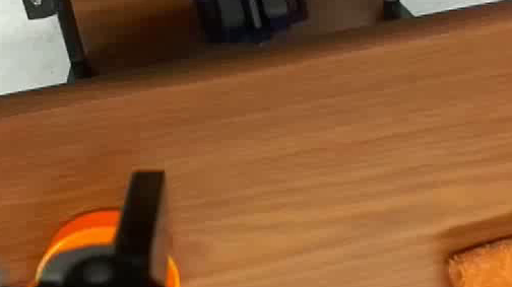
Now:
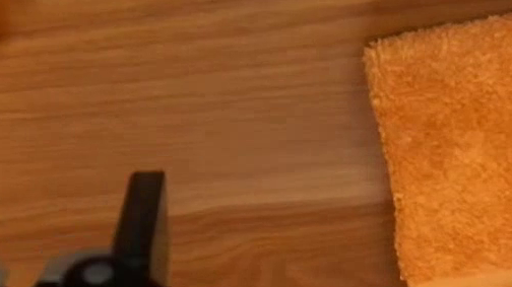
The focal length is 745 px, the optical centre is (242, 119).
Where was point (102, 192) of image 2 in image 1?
out of view
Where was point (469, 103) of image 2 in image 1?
out of view
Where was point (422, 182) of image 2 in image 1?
out of view
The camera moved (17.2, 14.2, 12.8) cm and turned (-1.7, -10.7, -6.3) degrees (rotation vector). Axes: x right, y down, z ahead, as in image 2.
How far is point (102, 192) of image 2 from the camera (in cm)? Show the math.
Match in image 1: out of view, so can't triangulate
Depth by eye: about 43.9 cm
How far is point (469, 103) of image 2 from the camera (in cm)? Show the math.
Match in image 1: out of view, so can't triangulate
Depth by eye: about 35.6 cm
